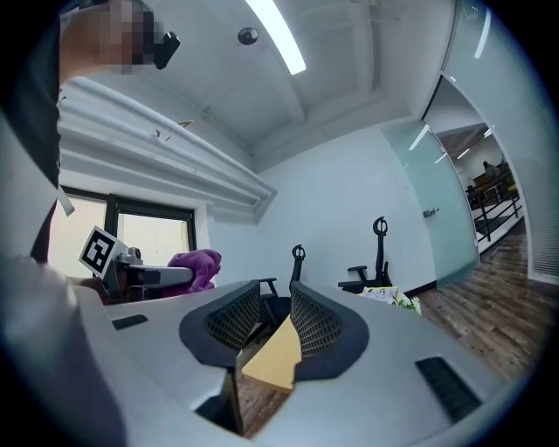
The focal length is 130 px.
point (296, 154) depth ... 211.8 cm
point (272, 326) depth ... 154.7 cm
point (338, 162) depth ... 176.9 cm
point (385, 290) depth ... 52.2 cm
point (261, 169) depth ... 243.2 cm
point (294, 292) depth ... 9.8 cm
